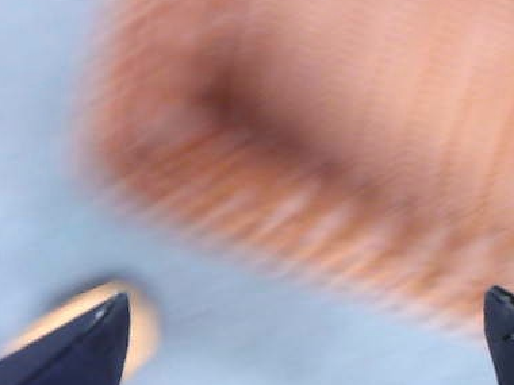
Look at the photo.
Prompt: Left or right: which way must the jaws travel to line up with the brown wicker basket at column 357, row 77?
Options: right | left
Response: right

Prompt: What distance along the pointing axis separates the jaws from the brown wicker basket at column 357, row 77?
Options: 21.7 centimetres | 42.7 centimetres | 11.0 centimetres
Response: 21.7 centimetres

